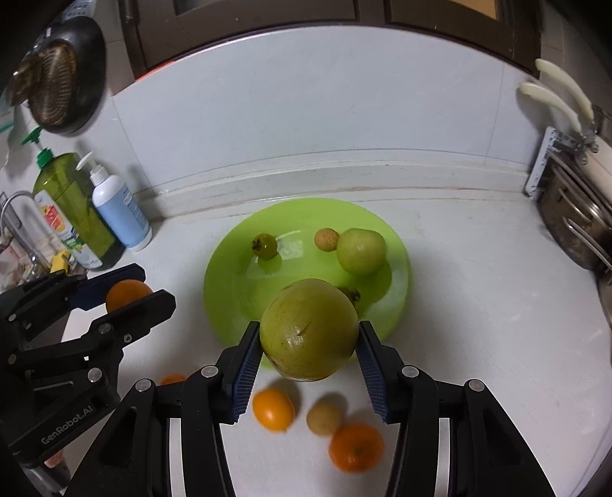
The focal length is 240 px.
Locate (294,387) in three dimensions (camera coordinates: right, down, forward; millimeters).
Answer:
(-13, 108, 185)

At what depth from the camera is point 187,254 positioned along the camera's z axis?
0.991 feet

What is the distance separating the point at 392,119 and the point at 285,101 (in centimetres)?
14.7

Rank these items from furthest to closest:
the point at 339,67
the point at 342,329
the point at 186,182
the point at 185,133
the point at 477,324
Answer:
the point at 186,182, the point at 185,133, the point at 339,67, the point at 477,324, the point at 342,329

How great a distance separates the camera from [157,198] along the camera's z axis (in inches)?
13.33

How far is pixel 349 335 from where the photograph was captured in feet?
0.334

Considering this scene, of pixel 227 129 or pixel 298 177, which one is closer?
pixel 227 129

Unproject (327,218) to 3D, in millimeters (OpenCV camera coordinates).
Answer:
(23, -56, 294)

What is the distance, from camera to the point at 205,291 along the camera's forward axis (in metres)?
0.234

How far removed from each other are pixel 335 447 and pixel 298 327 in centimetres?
11.0

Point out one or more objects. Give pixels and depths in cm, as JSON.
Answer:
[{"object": "blue pump bottle", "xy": [120, 208], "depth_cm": 26.1}, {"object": "small dark green fruit", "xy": [264, 246], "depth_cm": 25.4}, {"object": "green pear-like fruit", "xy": [362, 250], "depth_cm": 21.7}, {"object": "small brown fruit", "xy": [326, 239], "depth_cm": 25.4}, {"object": "large green round fruit", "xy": [309, 327], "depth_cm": 9.6}]

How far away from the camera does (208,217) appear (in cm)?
35.1

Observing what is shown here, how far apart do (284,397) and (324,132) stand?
31.4cm

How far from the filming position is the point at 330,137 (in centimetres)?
29.5

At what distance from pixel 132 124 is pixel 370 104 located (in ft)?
1.149

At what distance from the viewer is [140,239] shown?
0.311 metres

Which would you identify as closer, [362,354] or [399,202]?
[362,354]

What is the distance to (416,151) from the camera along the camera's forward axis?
1.004 ft
